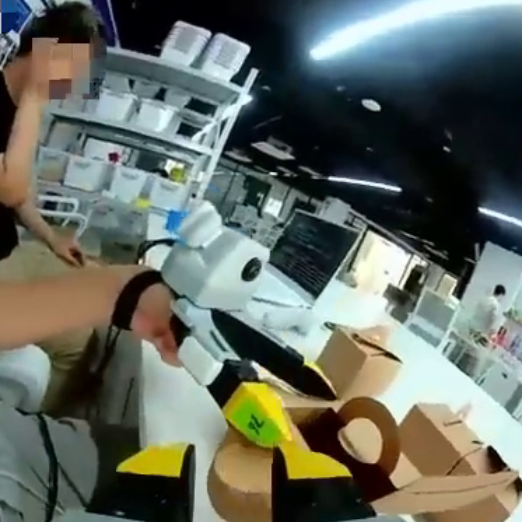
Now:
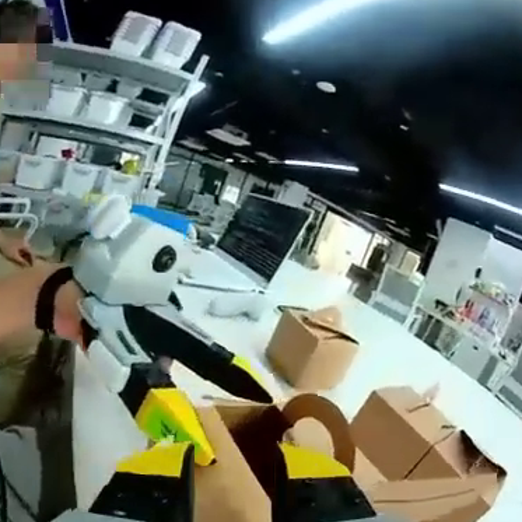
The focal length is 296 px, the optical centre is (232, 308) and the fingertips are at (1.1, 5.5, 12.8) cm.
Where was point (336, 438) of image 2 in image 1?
[386, 437]
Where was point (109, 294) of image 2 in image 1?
[201, 298]
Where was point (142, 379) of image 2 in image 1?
[233, 374]
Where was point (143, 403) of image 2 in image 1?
[233, 395]
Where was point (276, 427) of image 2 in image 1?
[332, 426]
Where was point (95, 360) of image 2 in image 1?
[188, 354]
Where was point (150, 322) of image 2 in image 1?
[234, 325]
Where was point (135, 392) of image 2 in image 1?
[225, 385]
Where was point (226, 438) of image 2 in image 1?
[294, 431]
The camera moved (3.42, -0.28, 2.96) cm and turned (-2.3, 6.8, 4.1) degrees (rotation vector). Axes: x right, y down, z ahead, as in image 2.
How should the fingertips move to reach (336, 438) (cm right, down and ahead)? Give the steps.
Same point in image 1: (386, 437)
Lens distortion: too large to triangulate
Estimated depth ≈ 17.2 cm
Right of the camera ≈ 6.8 cm
Down from the camera ≈ 8.5 cm
From the fingertips = (right, down, depth) − fingertips = (6.8, 8.5, 17.2) − (1.1, 5.5, 12.8) = (5.7, 3.0, 4.4) cm
Between the fingers? no
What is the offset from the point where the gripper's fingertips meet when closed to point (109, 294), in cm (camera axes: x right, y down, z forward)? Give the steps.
Same point in image 1: (201, 298)
Lens distortion: too large to triangulate
Estimated depth ≈ 19.3 cm
Right of the camera ≈ -8.6 cm
Down from the camera ≈ -1.0 cm
From the fingertips = (right, down, depth) − fingertips = (-8.6, -1.0, 19.3) − (1.1, 5.5, 12.8) = (-9.7, -6.5, 6.5) cm
Between the fingers? no
